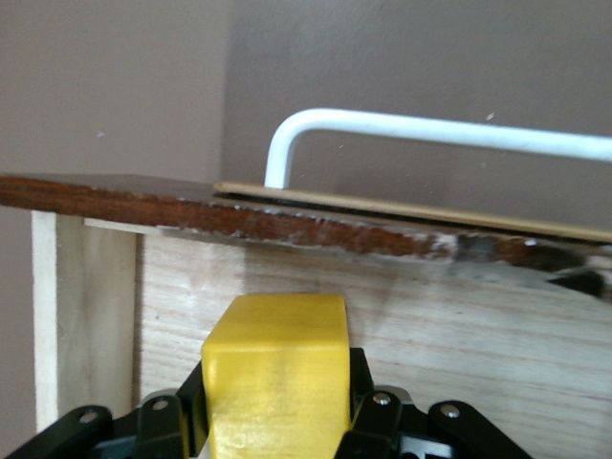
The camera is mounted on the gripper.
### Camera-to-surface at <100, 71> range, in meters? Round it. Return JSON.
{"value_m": 0.28}

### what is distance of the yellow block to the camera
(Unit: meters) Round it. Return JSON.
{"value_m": 0.12}

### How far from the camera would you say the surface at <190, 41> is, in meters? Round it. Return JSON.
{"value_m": 0.27}

